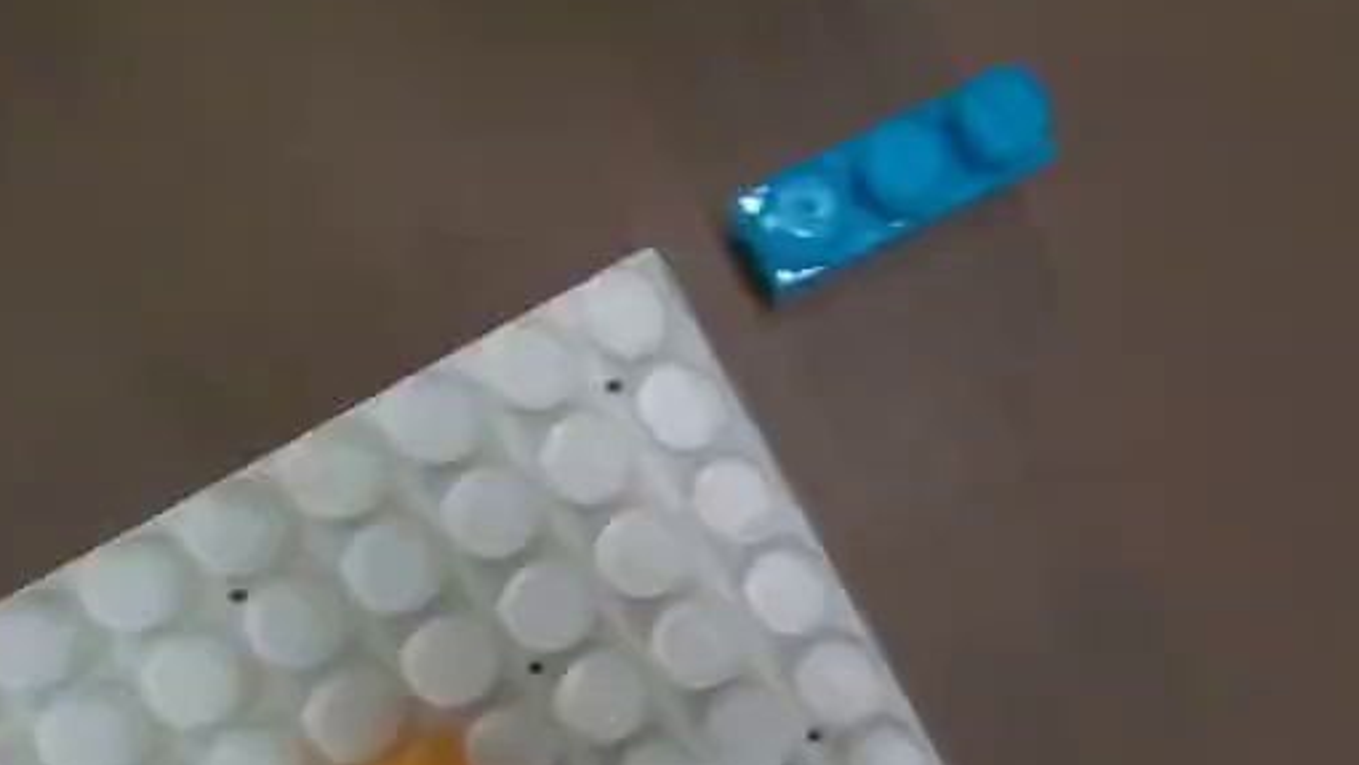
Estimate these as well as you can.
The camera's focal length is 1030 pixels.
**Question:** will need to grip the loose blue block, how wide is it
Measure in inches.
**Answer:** The loose blue block: about 1.3 in.

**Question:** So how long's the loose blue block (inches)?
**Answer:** 4.4 in or so.

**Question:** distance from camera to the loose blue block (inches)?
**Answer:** Depth: 11.2 in.

